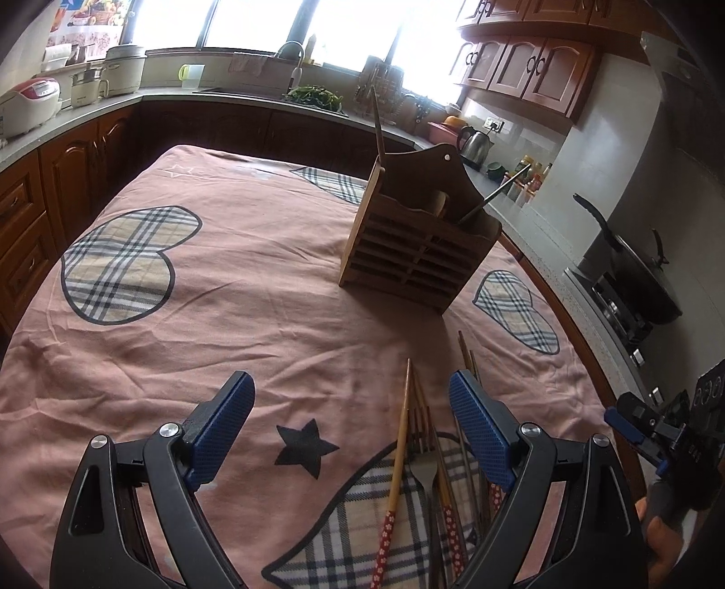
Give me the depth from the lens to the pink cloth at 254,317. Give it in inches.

9.5 inches.

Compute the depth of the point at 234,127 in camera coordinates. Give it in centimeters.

105.2 centimeters.

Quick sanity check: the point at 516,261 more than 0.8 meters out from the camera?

No.

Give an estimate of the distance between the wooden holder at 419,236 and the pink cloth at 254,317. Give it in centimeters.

17.8 centimeters.

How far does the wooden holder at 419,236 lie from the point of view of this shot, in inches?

10.7 inches.

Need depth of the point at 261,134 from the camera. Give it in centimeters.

111.0 centimeters.

